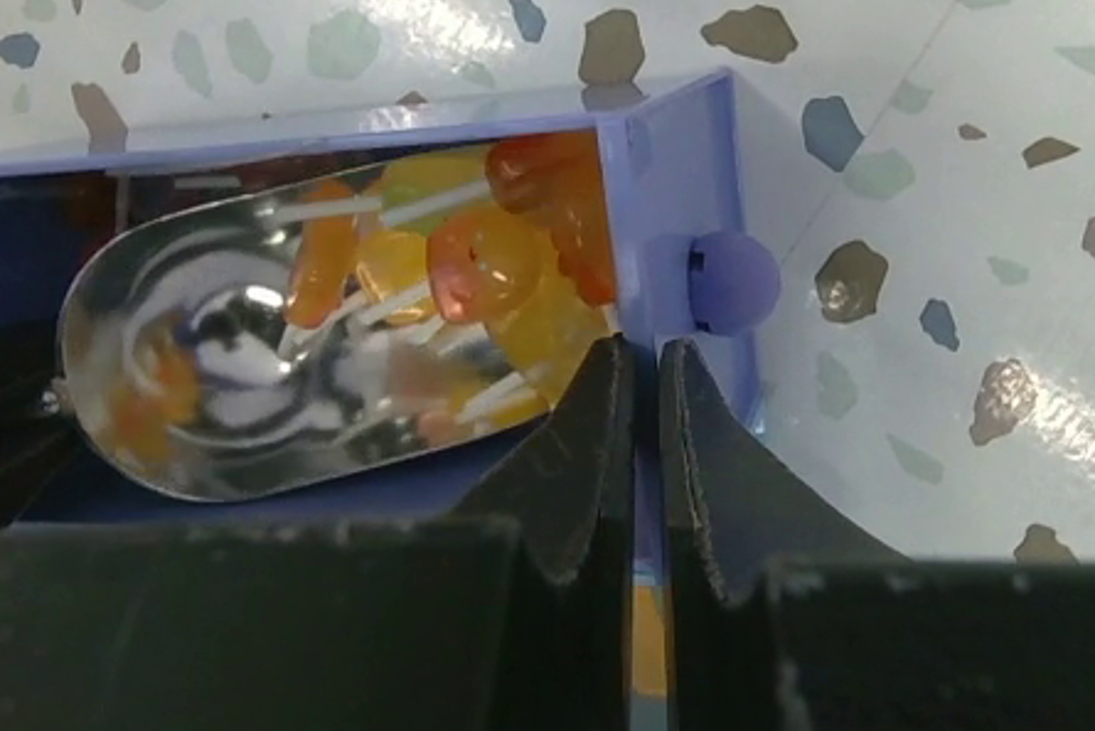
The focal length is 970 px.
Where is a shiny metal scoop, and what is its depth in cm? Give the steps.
Position in the image: (190, 385)
Endpoints: (241, 198), (315, 482)
Size in pixels = √((315 - 241)² + (482 - 198)²) = 293 px
Real size ≈ 5.8 cm
Depth = focal length × real size / size in pixels = 970 × 5.8 / 293 = 19.2 cm
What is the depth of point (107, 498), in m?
0.19
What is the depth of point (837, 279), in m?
0.21
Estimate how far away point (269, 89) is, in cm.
23.4
